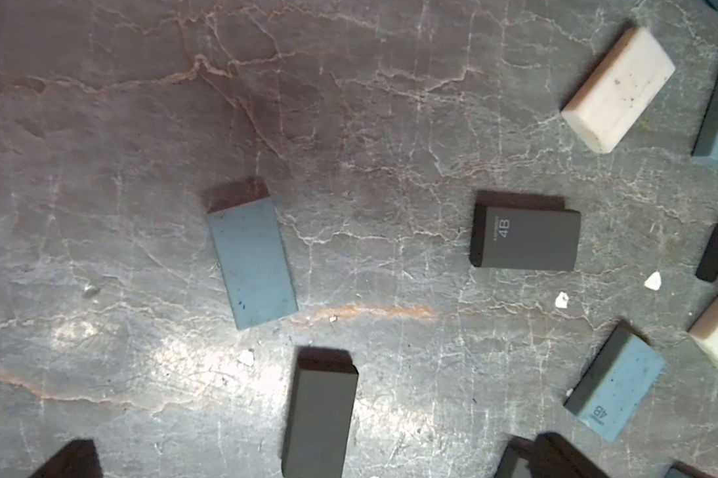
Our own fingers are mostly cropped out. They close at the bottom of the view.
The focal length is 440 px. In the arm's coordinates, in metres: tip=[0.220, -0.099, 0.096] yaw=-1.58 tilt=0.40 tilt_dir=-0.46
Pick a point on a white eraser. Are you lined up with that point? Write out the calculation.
White eraser: at (623, 86)
Spot straight below the gripper: (279, 325)
Error right in the picture ≈ 0.144 m
Error up in the picture ≈ 0.086 m
Picture right, in the arm's axes = (cos(yaw), sin(yaw)) = (cos(-1.58), sin(-1.58)) = (-0.009, -1.000)
Picture up, in the arm's axes = (-sin(yaw), cos(yaw)) = (1.000, -0.009)
Move = error right × picture right + error up × picture up = 0.144 × (-0.009, -1.000) + 0.086 × (1.000, -0.009) = (0.085, -0.145) m
Goal = tip + move = (0.220, -0.099) + (0.085, -0.145) = (0.305, -0.244) m
Length of the move = √(0.085² + (-0.145)²) = 0.168 m
Lined up (within 0.02 m)? 0.168 ≥ 0.02, so no
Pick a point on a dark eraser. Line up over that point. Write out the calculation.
Dark eraser: at (518, 237)
Spot straight below the gripper: (279, 325)
Error right in the picture ≈ 0.101 m
Error up in the picture ≈ 0.028 m
Picture right, in the arm's axes = (cos(yaw), sin(yaw)) = (cos(-1.58), sin(-1.58)) = (-0.009, -1.000)
Picture up, in the arm's axes = (-sin(yaw), cos(yaw)) = (1.000, -0.009)
Move = error right × picture right + error up × picture up = 0.101 × (-0.009, -1.000) + 0.028 × (1.000, -0.009) = (0.027, -0.101) m
Goal = tip + move = (0.220, -0.099) + (0.027, -0.101) = (0.247, -0.200) m
Length of the move = √(0.027² + (-0.101)²) = 0.105 m
Lined up to begin with (within 0.02 m)? 0.105 ≥ 0.02, so no
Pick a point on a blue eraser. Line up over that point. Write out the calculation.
Blue eraser: at (623, 373)
Spot straight below the gripper: (279, 325)
Error right in the picture ≈ 0.156 m
Error up in the picture ≈ -0.033 m
Picture right, in the arm's axes = (cos(yaw), sin(yaw)) = (cos(-1.58), sin(-1.58)) = (-0.009, -1.000)
Picture up, in the arm's axes = (-sin(yaw), cos(yaw)) = (1.000, -0.009)
Move = error right × picture right + error up × picture up = 0.156 × (-0.009, -1.000) + (-0.033) × (1.000, -0.009) = (-0.034, -0.156) m
Goal = tip + move = (0.220, -0.099) + (-0.034, -0.156) = (0.186, -0.255) m
Length of the move = √((-0.034)² + (-0.156)²) = 0.160 m
Lined up to begin with (within 0.02 m)? 0.160 ≥ 0.02, so no
